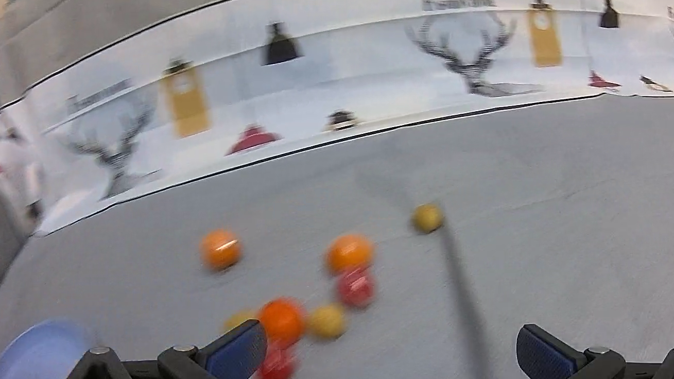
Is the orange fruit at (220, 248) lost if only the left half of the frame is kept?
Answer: no
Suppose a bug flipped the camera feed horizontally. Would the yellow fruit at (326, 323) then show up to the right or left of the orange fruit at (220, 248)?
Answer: left
